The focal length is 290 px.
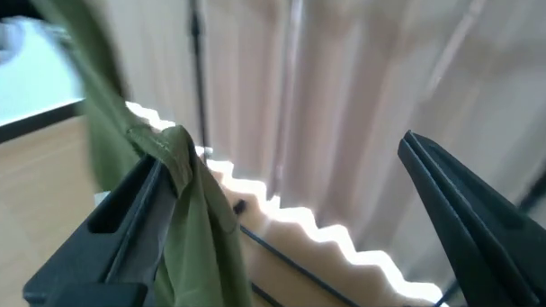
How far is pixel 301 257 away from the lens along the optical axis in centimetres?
102.9

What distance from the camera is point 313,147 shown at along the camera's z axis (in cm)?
97.9

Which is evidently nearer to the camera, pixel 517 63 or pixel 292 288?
pixel 517 63

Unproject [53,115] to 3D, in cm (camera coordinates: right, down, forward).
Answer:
(-124.5, -21.5, 166.6)

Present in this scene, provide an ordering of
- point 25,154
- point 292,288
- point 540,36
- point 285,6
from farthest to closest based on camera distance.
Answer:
point 25,154 → point 292,288 → point 285,6 → point 540,36

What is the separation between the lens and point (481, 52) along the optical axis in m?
0.598

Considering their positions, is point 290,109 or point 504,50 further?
point 290,109

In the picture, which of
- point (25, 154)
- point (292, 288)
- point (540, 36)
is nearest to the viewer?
point (540, 36)

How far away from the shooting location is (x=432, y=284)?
965mm

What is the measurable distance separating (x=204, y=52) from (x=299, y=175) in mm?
540

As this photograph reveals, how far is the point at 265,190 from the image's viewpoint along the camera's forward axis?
47.65 inches

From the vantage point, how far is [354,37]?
71.0 cm

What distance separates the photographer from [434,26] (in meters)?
0.619

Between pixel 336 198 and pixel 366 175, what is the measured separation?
148mm

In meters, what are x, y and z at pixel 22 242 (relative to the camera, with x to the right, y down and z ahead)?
(-0.960, 0.342, 1.126)

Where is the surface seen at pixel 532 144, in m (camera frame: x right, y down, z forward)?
(0.571, -0.020, 0.636)

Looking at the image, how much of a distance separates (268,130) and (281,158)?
107 millimetres

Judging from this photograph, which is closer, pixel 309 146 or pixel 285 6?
pixel 285 6

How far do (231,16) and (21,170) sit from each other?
1300mm

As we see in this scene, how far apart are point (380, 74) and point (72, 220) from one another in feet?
4.208

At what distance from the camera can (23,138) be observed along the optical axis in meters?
1.574

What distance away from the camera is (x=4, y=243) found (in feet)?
3.683

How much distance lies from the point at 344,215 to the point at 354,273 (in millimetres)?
198
